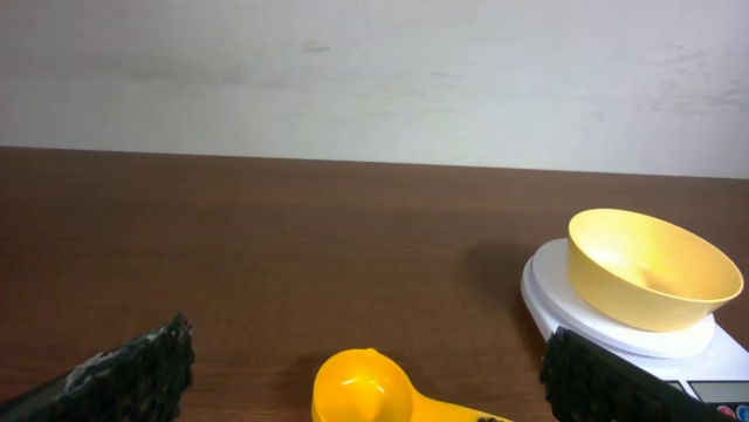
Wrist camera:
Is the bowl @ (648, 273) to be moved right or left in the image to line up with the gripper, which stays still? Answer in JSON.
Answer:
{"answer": "left"}
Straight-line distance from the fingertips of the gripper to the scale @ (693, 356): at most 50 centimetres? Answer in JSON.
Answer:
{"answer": true}
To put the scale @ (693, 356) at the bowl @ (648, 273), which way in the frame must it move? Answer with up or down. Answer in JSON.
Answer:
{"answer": "up"}
